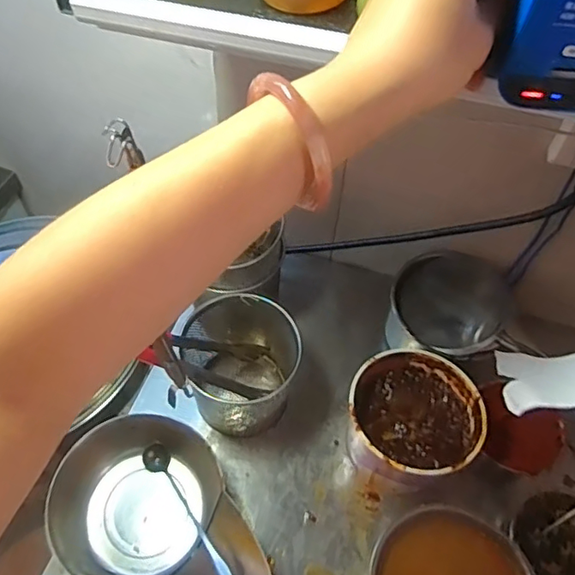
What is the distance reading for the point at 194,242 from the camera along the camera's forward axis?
0.252 metres

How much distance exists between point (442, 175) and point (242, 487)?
19.77 inches

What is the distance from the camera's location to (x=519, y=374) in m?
0.364

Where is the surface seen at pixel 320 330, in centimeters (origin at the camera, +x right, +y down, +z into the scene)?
(5.2, 6.9, 88.7)

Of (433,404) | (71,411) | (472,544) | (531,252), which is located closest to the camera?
(71,411)

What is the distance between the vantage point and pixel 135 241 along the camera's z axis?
0.235m

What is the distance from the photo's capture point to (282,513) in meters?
0.736

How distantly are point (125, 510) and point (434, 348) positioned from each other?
0.488 metres

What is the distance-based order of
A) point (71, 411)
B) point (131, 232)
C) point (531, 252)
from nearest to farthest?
point (131, 232)
point (71, 411)
point (531, 252)

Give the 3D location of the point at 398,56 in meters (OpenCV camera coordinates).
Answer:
(0.052, -0.109, 0.259)

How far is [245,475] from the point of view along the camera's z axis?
76.3 centimetres

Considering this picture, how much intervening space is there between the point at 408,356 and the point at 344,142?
0.507 m

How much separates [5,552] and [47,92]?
4.421 ft

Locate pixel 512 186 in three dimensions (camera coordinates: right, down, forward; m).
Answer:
(0.279, -0.127, 0.707)

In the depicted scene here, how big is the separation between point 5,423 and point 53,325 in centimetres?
4.6

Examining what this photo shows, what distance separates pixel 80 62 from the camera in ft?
5.557

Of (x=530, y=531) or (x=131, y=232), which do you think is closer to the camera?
(x=131, y=232)

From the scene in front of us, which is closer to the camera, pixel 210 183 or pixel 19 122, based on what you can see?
pixel 210 183

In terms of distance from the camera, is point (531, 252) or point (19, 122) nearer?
point (531, 252)

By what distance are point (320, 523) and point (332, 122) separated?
612 millimetres

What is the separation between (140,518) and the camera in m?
0.725

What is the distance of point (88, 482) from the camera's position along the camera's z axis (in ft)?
2.301

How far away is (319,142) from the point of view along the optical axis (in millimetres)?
253
